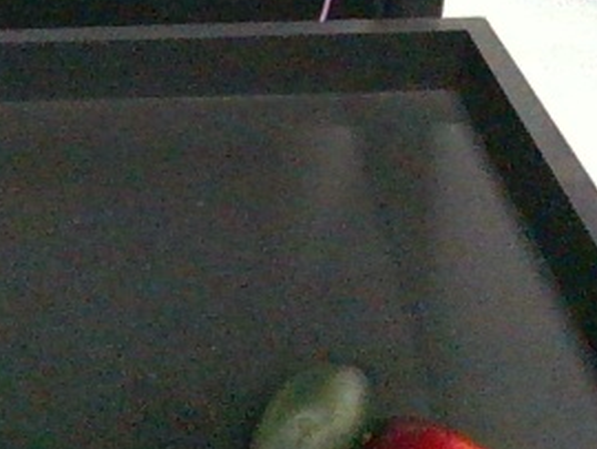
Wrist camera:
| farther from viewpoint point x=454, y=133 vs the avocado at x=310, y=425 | Point x=454, y=133 |
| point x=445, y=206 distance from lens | 775 millimeters |
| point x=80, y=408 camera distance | 586 millimeters |
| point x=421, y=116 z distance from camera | 879 millimeters |
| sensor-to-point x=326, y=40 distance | 863 millimeters |
